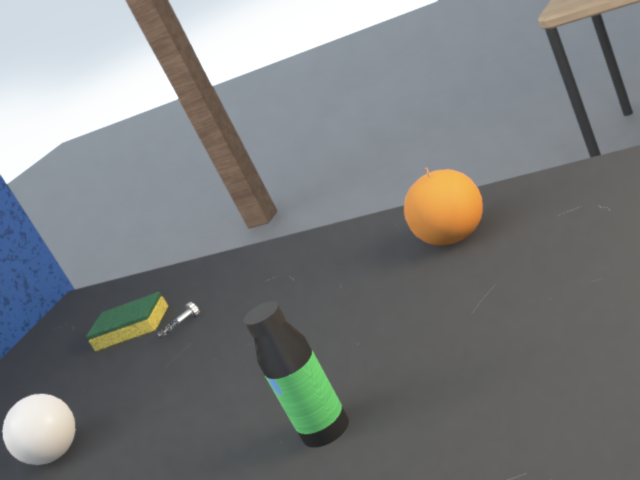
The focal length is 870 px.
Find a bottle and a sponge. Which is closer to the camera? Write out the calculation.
Bottle: pixel (296, 376), depth ≈ 67.7 cm
Sponge: pixel (127, 321), depth ≈ 106.0 cm
Compare the depths: 67.7 < 106.0
Closer: bottle
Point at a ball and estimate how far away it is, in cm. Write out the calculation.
Pixel: (39, 429)
Edge pixels: (39, 394), (39, 464)
Span in pixels = 464 - 394 = 70 px
Physical span ≈ 6.8 cm
Depth = focal length * physical span / span in pixels = 870 * 6.8 / 70 = 84.5 cm
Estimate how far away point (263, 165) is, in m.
3.83
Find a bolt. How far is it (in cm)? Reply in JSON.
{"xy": [180, 319], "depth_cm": 102.8}
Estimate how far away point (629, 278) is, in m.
0.72
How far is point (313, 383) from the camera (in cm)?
68.5
